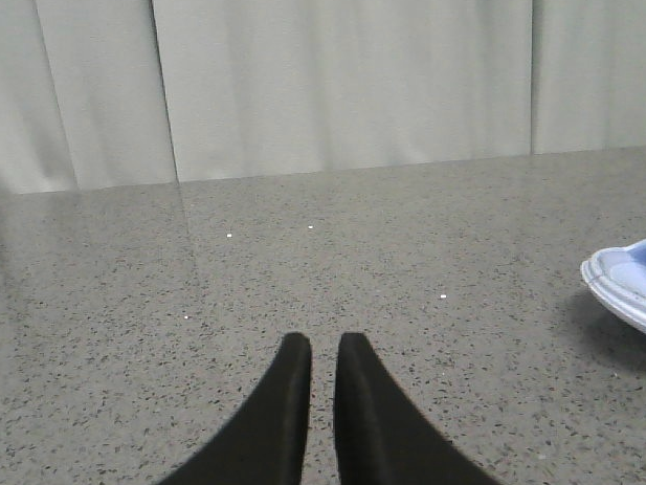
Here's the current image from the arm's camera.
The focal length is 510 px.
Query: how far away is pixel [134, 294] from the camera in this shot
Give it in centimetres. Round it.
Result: about 37 centimetres
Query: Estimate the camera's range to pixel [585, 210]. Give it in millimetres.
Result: about 457 millimetres
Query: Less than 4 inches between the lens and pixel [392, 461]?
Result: yes
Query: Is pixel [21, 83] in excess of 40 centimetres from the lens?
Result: yes
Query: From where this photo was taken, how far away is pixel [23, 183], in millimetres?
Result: about 634 millimetres
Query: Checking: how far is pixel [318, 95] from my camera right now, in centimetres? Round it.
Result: about 61 centimetres
